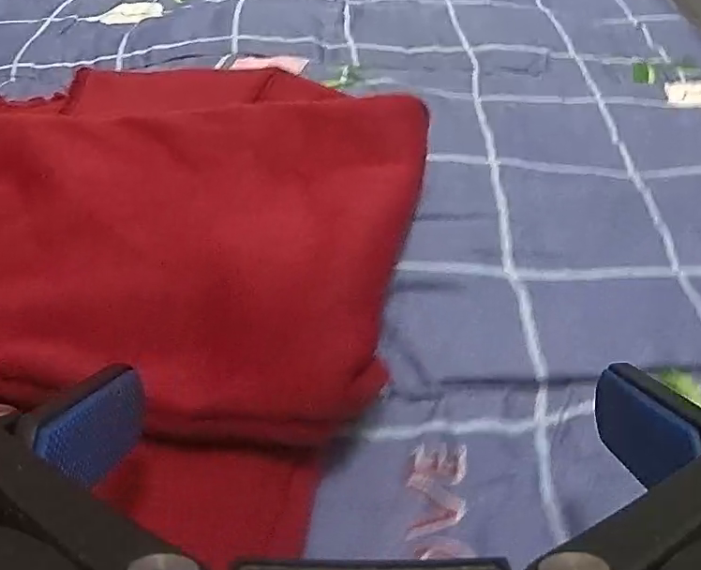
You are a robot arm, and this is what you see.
**Question:** Distance from the point at (268,207) to the point at (287,108), in cm? Return JSON.
**Answer:** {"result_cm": 5.0}

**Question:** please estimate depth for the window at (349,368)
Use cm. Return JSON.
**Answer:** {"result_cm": null}

**Question:** which is deeper the point at (98,323) or the point at (536,288)
Return JSON.
**Answer:** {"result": "point at (536,288)"}

